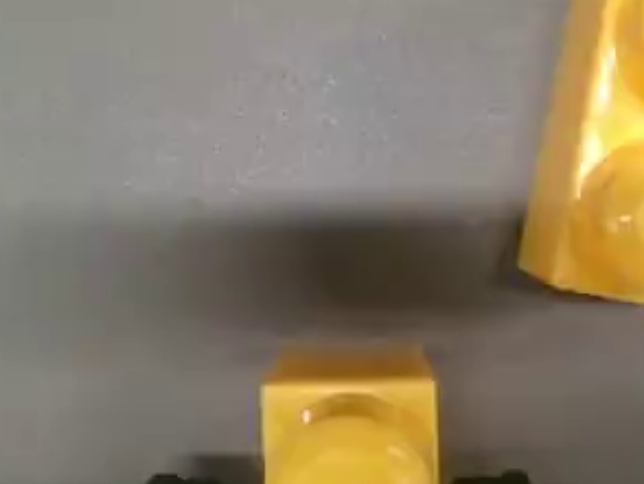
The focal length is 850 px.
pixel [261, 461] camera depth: 19 cm
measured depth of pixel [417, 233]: 18 cm
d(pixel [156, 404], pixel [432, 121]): 9 cm
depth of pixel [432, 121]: 18 cm
